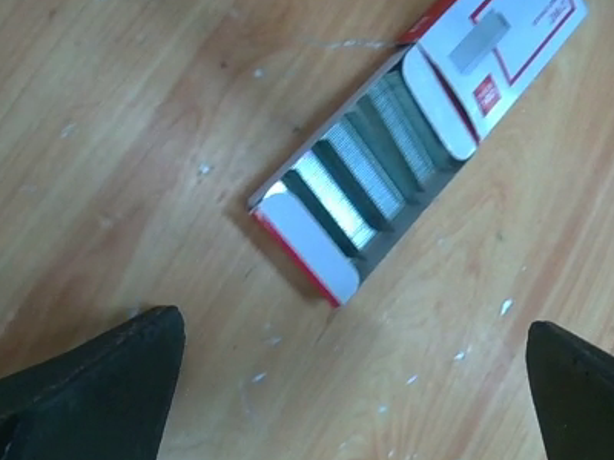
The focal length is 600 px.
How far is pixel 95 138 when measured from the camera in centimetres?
14.4

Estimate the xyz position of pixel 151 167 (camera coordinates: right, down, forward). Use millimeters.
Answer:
(-38, -15, 151)

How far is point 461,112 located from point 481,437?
4.56 inches

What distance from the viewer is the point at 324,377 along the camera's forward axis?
178 millimetres

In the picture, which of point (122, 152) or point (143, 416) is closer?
point (143, 416)

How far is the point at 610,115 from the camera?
0.23 meters

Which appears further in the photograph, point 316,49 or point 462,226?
point 462,226

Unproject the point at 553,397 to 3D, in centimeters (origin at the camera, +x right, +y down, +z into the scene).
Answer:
(5.3, 3.6, 12.3)

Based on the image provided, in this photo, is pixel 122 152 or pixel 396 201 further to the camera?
pixel 396 201

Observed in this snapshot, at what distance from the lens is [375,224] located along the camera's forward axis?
0.569 feet

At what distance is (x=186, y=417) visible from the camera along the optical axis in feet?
0.52

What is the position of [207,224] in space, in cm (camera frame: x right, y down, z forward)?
(-2.5, -0.1, 15.8)

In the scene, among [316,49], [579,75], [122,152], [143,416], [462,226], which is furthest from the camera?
[579,75]

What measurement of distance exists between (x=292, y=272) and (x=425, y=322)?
5.3cm

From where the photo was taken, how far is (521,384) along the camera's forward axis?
21.8 cm

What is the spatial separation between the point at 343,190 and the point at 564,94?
0.351 ft

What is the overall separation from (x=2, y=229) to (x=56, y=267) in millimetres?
14

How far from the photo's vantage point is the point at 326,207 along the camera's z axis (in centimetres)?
16.5

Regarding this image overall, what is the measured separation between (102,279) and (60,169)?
2.7 cm

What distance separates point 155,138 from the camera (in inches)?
5.93

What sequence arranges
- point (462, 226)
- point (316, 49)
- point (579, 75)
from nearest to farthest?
point (316, 49)
point (462, 226)
point (579, 75)

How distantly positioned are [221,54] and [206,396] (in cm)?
8.9

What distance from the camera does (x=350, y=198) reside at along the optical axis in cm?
16.9
